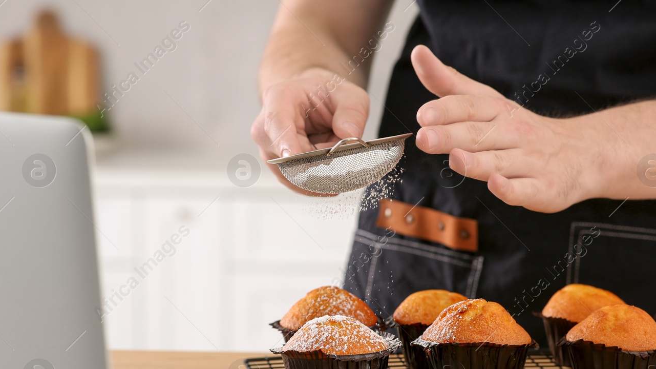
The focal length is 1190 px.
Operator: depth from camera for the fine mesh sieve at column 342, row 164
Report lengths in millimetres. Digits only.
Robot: 819
